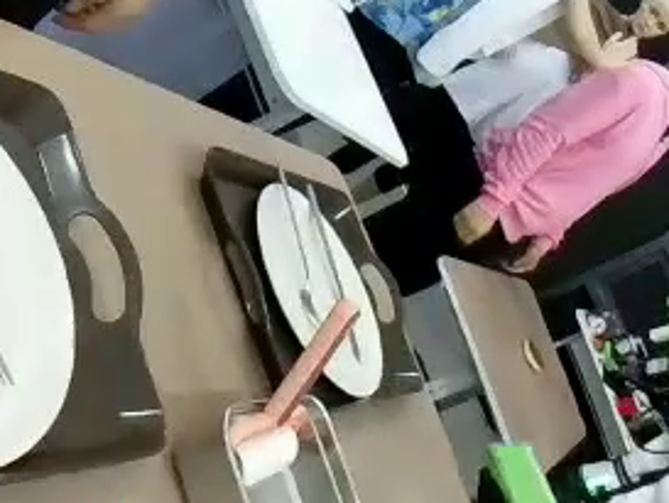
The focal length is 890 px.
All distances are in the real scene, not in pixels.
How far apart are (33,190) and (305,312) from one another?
1.282 ft

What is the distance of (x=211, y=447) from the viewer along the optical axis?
60.7 centimetres

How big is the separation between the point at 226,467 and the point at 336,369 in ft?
1.140

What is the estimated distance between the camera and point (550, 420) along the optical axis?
99.78 inches

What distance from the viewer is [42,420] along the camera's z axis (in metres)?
0.493

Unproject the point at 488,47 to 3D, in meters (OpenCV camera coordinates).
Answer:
(0.379, -0.485, 2.091)

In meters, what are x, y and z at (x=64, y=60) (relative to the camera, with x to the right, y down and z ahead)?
(-0.233, -0.167, 0.737)

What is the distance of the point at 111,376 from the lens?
0.599 m

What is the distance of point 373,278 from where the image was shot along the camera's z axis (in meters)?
1.211

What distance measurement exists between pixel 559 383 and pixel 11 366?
263.0 cm

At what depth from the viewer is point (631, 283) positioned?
387.4 cm

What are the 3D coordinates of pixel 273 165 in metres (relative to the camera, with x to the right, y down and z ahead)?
(-0.074, -0.105, 1.083)

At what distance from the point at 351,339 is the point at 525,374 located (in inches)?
62.67

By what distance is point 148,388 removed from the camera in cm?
60.4

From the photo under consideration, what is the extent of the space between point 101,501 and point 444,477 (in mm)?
702

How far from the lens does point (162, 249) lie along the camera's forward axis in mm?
750

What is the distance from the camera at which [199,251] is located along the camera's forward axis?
808mm
